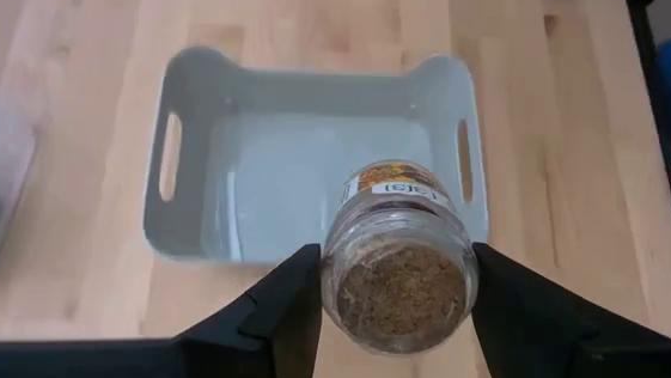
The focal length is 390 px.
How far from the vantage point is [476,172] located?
23.9 cm

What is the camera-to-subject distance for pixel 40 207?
29.3 cm

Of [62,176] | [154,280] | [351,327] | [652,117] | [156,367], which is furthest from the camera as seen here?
[652,117]

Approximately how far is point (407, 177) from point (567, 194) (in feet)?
0.866

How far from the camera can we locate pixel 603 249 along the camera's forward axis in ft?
0.973

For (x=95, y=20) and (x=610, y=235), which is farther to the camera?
(x=95, y=20)

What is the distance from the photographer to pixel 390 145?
1.046ft

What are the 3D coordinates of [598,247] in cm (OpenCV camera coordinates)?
(21.1, 4.6, 29.7)

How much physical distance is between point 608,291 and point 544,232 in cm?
6.4

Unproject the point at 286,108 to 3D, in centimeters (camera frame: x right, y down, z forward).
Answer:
(-4.0, -6.7, 32.5)

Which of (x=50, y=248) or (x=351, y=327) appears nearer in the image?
(x=351, y=327)

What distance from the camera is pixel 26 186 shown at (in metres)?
0.298

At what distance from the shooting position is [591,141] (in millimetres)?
327

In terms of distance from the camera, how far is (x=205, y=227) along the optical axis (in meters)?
0.291

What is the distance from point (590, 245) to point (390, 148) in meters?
0.178

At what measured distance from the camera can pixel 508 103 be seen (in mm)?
336

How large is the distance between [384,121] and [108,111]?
8.78 inches
